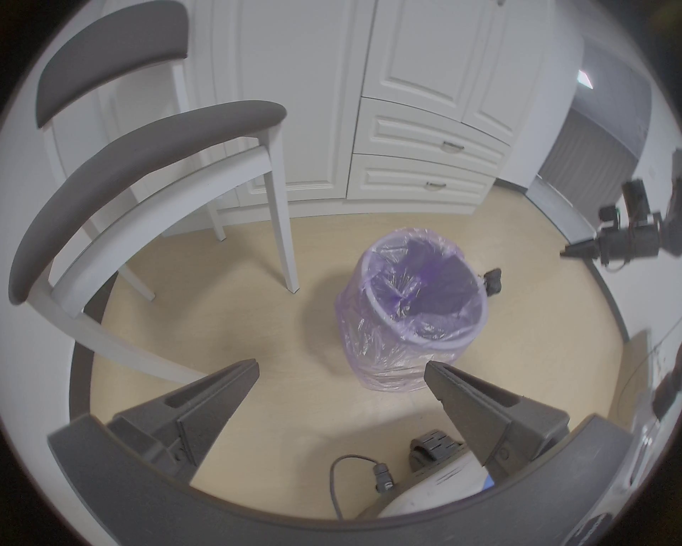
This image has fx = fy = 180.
Operator: Give the depth of the spot at pixel (281, 422) relative to the camera. Roughly is fine.
Robot: 13in
Operator: I want to know how far the spot at pixel (293, 287) is from the spot at pixel (305, 106). Roughly is fine.
Robot: 20in
Operator: Estimate the true distance between the spot at pixel (333, 148) and the spot at pixel (428, 283). Roughly is fine.
Robot: 19in
Operator: Let me know the depth of the spot at pixel (333, 148). Roughly is fine.
Robot: 20in
Operator: Which is nearer to the camera, would you say: the spot at pixel (428, 283) or the spot at pixel (481, 318)?
Robot: the spot at pixel (481, 318)
